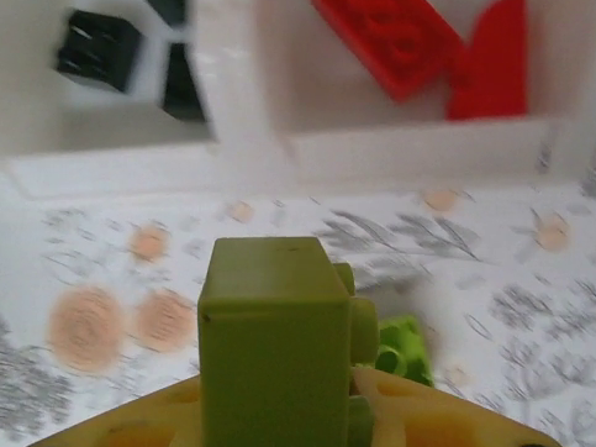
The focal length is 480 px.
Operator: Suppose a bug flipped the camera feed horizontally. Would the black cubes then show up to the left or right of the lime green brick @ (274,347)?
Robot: Right.
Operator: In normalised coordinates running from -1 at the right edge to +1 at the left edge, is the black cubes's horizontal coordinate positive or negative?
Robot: Positive.
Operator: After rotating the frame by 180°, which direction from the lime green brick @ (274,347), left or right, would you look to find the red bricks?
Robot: Left.
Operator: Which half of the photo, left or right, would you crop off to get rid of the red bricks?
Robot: Right.
